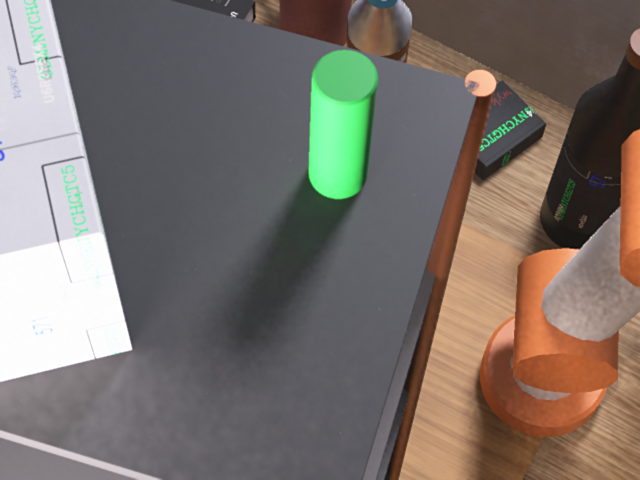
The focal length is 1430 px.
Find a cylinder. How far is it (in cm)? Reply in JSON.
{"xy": [341, 122], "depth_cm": 52.2}
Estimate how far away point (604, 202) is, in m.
1.288
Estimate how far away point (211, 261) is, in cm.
56.2
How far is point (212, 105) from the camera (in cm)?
59.4
